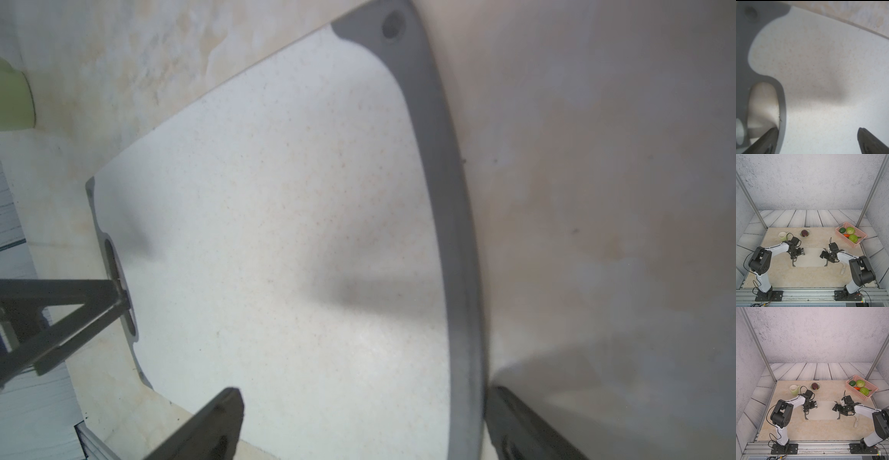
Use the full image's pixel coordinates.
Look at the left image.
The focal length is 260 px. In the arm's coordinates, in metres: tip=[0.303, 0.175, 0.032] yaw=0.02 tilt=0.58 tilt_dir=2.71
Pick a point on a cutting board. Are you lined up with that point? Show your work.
Cutting board: pixel (278, 207)
Where the gripper would land: (386, 355)
Gap right in the image: about -0.058 m
Gap up in the image: about 0.055 m
Image right, in the arm's axes = (cos(yaw), sin(yaw)) = (cos(0.02), sin(0.02)) = (1.000, 0.020)
Image up, in the arm's axes = (-sin(yaw), cos(yaw)) = (-0.020, 1.000)
Move = gap right * image right + gap up * image up = -0.058 * (1.000, 0.020) + 0.055 * (-0.020, 1.000) = (-0.059, 0.054) m
Target = tip + move = (0.303, 0.175) + (-0.059, 0.054) = (0.244, 0.229) m
Length of the move = sqrt((-0.059)^2 + 0.054^2) = 0.080 m
Lined up (within 0.02 m)? 0.080 >= 0.02, so no
